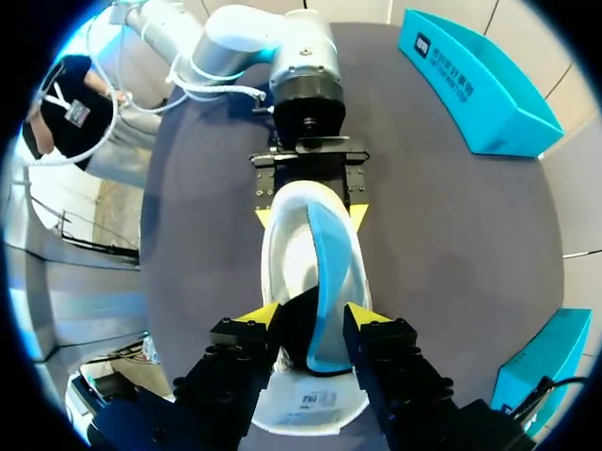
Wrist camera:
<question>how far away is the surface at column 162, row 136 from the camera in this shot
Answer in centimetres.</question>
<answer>32.3cm</answer>
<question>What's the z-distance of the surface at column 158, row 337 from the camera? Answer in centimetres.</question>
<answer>24.2cm</answer>
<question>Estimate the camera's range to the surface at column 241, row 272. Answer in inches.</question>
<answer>9.8in</answer>
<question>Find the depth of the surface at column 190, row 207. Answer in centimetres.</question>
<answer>27.7cm</answer>
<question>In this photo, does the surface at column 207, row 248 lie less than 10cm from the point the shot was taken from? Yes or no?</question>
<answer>no</answer>
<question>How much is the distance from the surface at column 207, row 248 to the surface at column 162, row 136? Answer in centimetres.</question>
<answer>32.3cm</answer>
